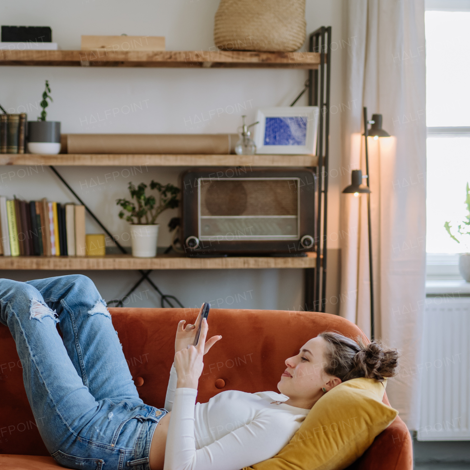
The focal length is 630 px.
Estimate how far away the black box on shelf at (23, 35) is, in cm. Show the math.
Edge pixels: (0, 33), (51, 34)
Real span ≈ 22.3 cm
Span in the image = √((51 − 0)² + (34 − 33)²) = 51 px
Depth = focal length × real span ÷ span in the image = 630 × 22.3 ÷ 51 = 275.5 cm
